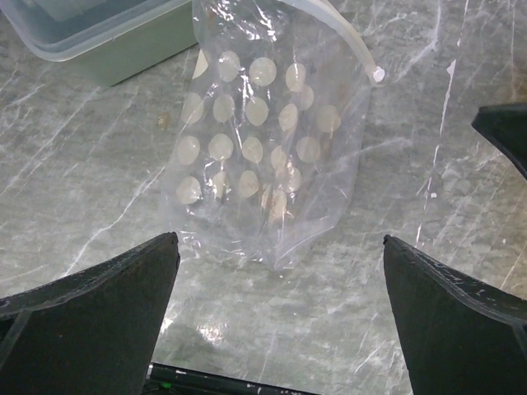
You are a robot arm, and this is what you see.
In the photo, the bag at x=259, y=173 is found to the left of the gripper.
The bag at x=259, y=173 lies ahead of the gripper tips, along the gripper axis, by 194 millimeters.
